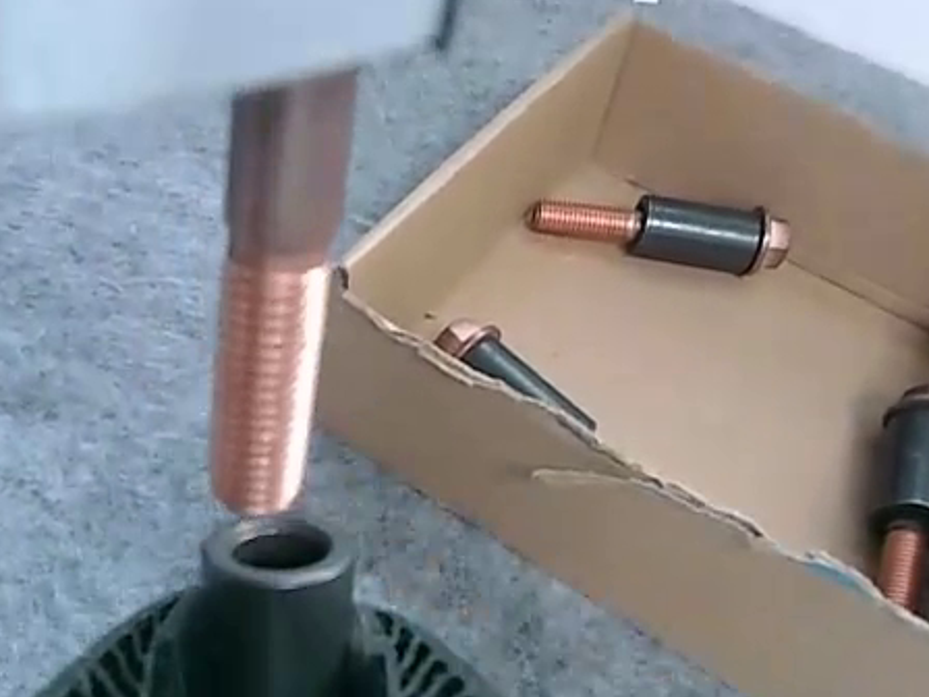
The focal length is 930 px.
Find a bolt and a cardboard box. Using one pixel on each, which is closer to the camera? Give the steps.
Bolt: pixel (737, 241), depth: about 27.5 cm
Cardboard box: pixel (710, 511), depth: about 17.4 cm
Comparison: 17.4 < 27.5
Closer to the camera: cardboard box
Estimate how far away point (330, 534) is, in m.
0.113
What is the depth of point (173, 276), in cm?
26.2
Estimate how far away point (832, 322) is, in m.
0.280
